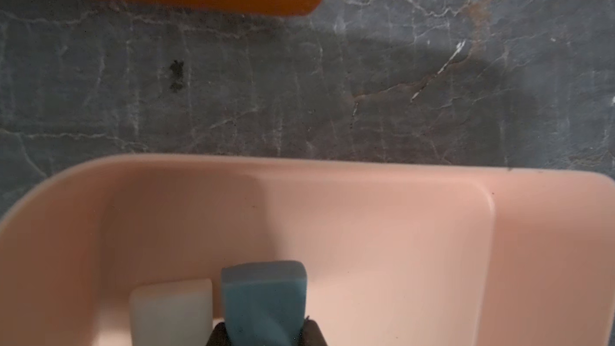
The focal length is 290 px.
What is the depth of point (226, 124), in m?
0.096
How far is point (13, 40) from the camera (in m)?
0.077
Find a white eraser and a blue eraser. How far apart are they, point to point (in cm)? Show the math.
White eraser: at (170, 310), depth ≈ 8.7 cm
Blue eraser: at (263, 288), depth ≈ 8.3 cm
Offset in the image plane ≈ 2.9 cm
Depth offset = 8.7 − 8.3 = 0.4 cm
Straight-line distance = √(offset in the image plane² + depth offset²) = √(2.9² + 0.4²) = 2.9 cm
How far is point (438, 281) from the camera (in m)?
0.127
